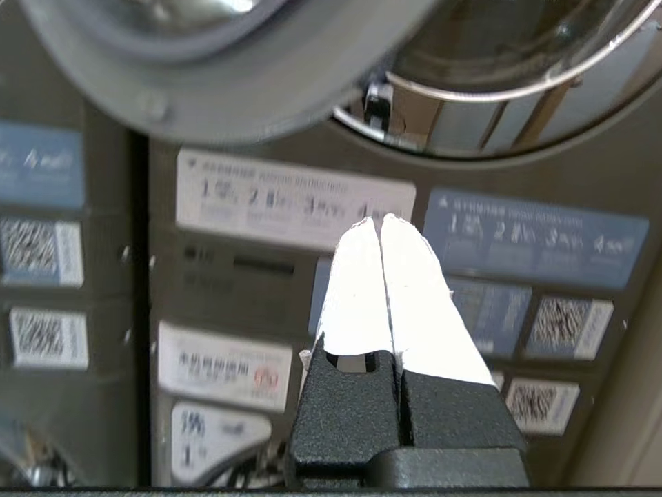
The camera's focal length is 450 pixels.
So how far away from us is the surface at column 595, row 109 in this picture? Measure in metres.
0.493 metres
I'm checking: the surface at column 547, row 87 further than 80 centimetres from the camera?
no
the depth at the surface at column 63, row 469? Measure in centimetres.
72.4 centimetres
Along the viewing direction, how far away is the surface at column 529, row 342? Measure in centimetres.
60.3 centimetres
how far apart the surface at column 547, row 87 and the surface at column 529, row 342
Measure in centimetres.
32.9 centimetres
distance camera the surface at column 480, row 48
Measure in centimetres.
47.6 centimetres
